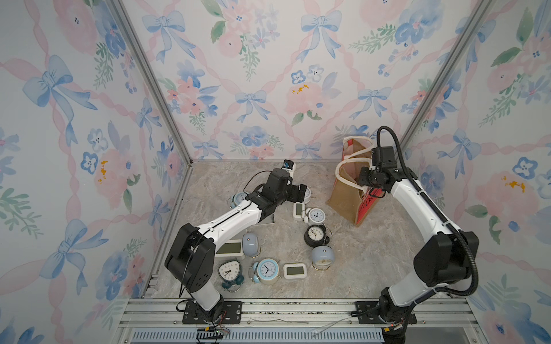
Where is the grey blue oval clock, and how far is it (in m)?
(250, 242), 0.831 m
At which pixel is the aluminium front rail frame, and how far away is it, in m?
(261, 315), 0.765 m
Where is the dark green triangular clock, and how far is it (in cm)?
(229, 271), 80.9 cm
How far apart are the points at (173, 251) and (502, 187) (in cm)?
93.8
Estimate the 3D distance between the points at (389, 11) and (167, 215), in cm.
123.9
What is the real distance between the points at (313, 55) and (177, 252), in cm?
83.8
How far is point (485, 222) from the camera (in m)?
0.702
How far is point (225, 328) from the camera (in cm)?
72.5
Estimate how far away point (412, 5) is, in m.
0.723
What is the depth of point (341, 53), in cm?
84.5
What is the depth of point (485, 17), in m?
0.714
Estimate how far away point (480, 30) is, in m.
0.737
